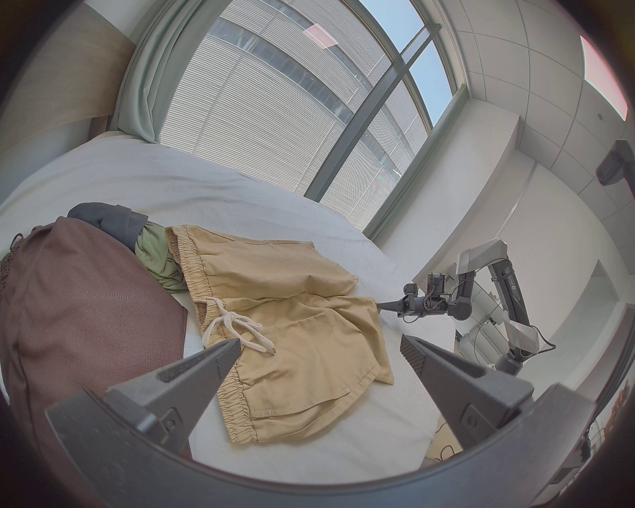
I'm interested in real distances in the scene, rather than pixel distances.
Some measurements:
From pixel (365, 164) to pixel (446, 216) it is 1.15 meters.
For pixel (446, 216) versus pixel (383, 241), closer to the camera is pixel (446, 216).
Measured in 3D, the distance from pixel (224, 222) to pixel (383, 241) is 2.09 meters.
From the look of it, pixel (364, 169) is 1.61 meters from the camera.
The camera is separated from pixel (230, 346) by 0.08 meters.
